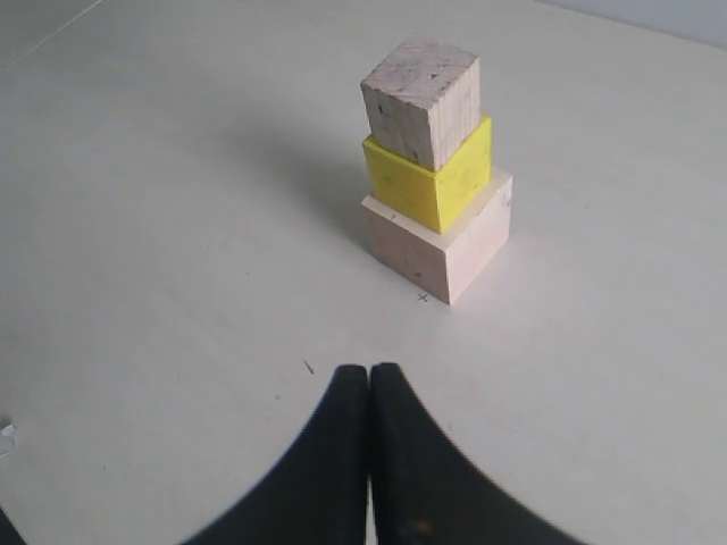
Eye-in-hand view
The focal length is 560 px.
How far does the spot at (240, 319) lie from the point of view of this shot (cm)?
47.8 centimeters, roughly.
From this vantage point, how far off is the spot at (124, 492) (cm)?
Depth: 41.2 centimeters.
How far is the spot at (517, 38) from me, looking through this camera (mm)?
623 millimeters.
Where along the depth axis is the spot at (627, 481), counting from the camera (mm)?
Depth: 361 millimeters.
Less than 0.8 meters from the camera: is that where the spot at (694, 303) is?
yep
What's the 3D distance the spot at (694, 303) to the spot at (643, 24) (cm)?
34.3 centimeters
